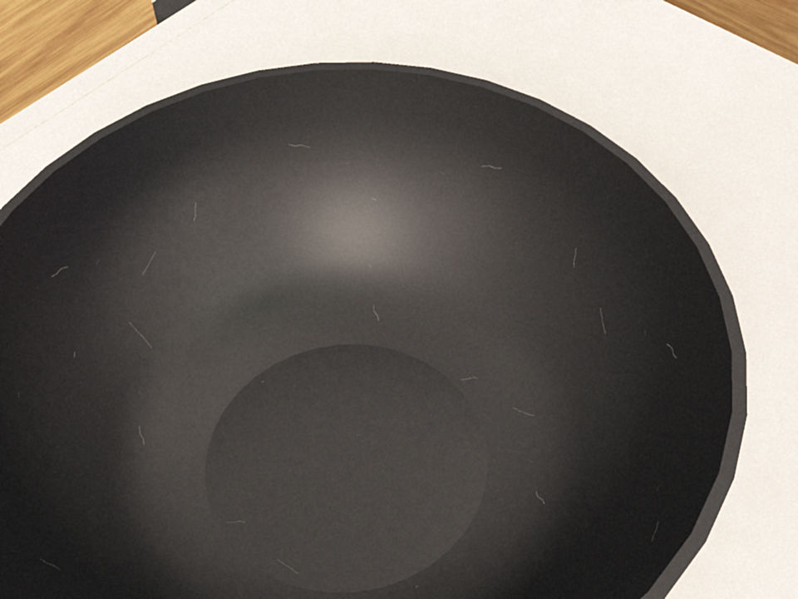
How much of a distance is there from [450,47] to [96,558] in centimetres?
21.8

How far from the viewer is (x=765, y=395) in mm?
295

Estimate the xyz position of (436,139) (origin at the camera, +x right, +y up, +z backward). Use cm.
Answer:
(1.0, 4.3, -29.7)

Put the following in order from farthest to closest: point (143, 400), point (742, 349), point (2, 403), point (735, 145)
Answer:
point (735, 145), point (143, 400), point (2, 403), point (742, 349)

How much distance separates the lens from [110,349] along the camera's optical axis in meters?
0.284

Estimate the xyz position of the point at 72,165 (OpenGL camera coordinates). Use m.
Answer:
(-0.080, 0.033, -0.273)

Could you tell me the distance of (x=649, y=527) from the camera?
0.232 metres

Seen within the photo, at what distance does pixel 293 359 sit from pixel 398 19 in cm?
15.4

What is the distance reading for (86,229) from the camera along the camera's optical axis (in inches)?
11.03

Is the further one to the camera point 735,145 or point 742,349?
point 735,145

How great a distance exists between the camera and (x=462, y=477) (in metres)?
0.278

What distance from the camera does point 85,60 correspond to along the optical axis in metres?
1.074

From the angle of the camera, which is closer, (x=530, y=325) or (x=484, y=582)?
(x=484, y=582)

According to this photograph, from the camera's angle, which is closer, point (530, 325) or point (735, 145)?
point (530, 325)

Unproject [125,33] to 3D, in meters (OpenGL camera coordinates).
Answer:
(-0.271, 0.264, -1.101)

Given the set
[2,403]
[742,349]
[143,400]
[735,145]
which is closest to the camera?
[742,349]

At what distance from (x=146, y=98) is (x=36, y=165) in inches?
1.73

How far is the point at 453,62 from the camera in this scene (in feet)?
1.252

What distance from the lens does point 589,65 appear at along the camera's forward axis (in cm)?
37.9

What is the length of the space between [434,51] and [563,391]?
0.154 m

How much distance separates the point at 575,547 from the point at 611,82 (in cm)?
18.2

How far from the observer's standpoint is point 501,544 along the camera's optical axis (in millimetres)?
264

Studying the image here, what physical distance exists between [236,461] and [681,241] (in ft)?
0.402
